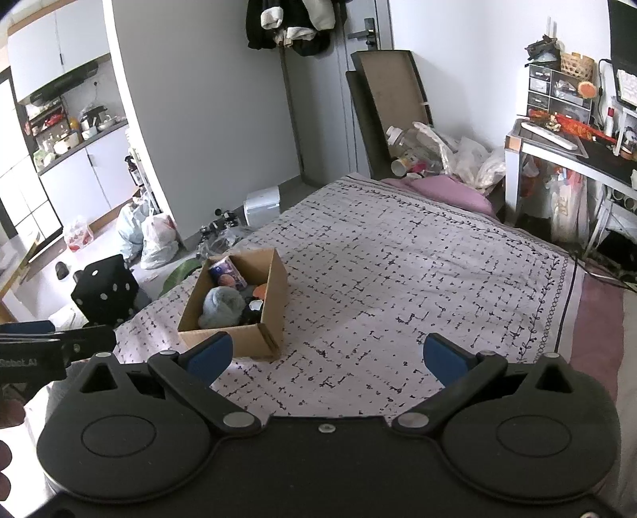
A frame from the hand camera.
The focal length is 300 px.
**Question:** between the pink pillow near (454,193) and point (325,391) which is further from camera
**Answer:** The pink pillow near (454,193).

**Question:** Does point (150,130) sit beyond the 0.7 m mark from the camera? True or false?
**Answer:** True.

